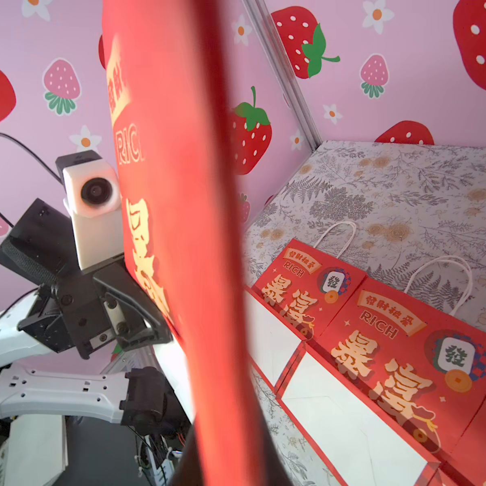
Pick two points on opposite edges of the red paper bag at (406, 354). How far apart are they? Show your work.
Real size ≈ 15.9 cm
Edge pixels: (377, 403), (435, 309)
Size in pixels = √((435 - 377)² + (403 - 309)²) = 110 px
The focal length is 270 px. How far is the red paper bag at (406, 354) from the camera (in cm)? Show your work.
Distance from the camera = focal length × real size / size in pixels = 270 × 15.9 / 110 = 39.0 cm
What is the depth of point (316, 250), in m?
0.619
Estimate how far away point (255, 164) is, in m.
0.840
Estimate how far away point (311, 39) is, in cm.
66.0
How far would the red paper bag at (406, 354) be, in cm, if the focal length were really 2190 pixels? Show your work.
Distance from the camera = focal length × real size / size in pixels = 2190 × 15.9 / 110 = 316.6 cm
